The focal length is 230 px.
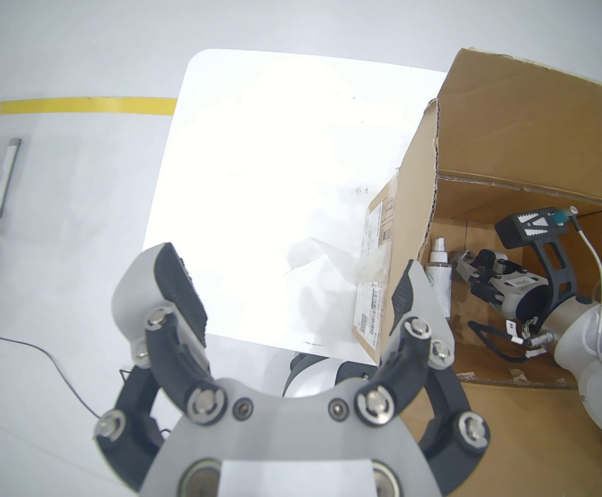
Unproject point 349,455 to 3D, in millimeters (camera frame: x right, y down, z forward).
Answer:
(13, 47, 49)

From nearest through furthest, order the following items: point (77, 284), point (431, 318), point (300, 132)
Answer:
point (431, 318) < point (300, 132) < point (77, 284)

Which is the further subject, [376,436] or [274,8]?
[274,8]

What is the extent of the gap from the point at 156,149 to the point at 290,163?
1.048 meters

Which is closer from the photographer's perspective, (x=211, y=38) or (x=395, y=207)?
(x=395, y=207)

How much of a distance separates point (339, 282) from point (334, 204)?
14.5 cm

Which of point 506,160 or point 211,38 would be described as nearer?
point 506,160

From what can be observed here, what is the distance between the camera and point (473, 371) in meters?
0.262

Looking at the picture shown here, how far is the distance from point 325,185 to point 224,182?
197 mm

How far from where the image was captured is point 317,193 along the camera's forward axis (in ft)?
1.403

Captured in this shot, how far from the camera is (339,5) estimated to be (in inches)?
43.47

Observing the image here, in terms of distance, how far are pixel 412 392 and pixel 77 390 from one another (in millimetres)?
1607

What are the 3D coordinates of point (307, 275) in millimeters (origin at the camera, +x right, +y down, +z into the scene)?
(26, 48, 416)

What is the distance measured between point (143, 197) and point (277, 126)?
981 millimetres

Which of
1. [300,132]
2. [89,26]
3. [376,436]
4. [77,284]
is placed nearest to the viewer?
[376,436]

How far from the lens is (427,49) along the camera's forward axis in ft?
3.467

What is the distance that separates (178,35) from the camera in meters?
1.170

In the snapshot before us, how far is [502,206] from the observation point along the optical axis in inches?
12.10

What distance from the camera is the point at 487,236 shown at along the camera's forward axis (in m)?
0.395

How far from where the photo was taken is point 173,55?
45.78 inches

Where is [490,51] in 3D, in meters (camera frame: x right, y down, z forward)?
(1.033, -1.039, 1.036)

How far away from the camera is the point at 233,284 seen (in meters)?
0.422

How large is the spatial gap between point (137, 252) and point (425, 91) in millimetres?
1266
